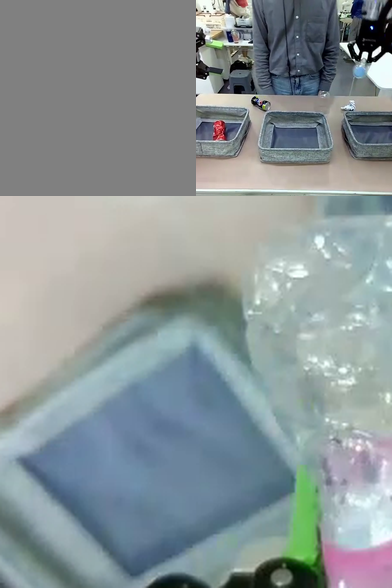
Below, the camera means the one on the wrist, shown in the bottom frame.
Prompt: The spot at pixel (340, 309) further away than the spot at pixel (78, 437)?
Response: no

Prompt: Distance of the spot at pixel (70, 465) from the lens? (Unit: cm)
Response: 54.9

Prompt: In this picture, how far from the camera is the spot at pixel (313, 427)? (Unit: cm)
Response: 11.9

